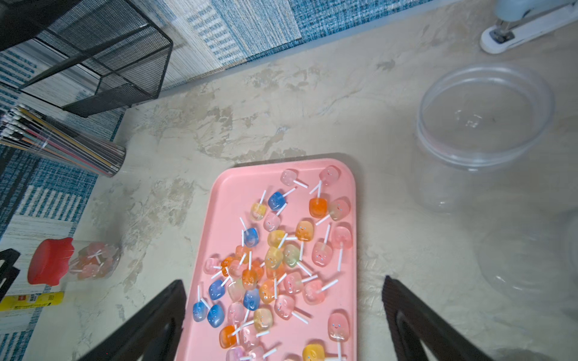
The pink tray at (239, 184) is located 240 mm from the end effector's fingertips.
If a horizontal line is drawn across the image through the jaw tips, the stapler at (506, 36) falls above it.
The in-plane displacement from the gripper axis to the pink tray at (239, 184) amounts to 75 mm to the left and 63 mm down.
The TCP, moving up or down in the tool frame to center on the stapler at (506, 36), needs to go 117 mm up.
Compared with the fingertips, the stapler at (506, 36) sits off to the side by 227 mm to the right.
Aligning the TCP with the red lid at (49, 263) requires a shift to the left.
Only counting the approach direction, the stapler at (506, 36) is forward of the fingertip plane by 188 mm.
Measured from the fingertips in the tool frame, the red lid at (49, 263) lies 376 mm to the left, 167 mm down and 164 mm forward.
